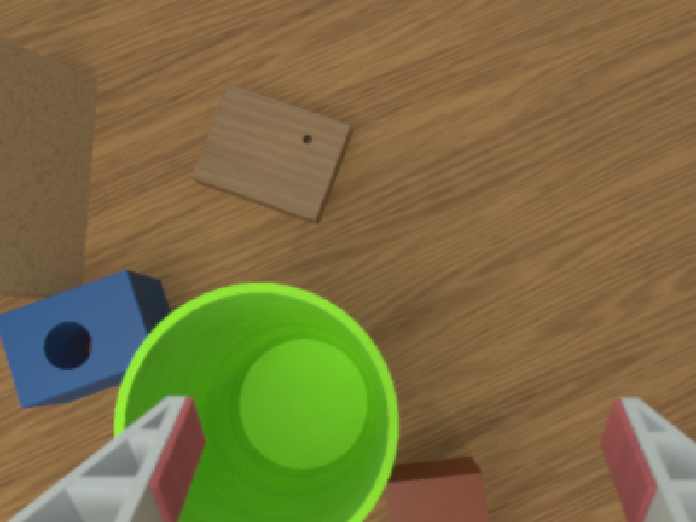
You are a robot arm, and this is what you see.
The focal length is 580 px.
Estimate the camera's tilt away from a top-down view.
11°.
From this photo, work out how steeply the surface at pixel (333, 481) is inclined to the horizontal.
78°.
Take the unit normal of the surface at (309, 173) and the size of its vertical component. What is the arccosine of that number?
0°.
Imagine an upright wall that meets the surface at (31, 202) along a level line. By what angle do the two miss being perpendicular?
60°.
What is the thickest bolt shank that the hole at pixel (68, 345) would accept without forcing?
2.2cm.
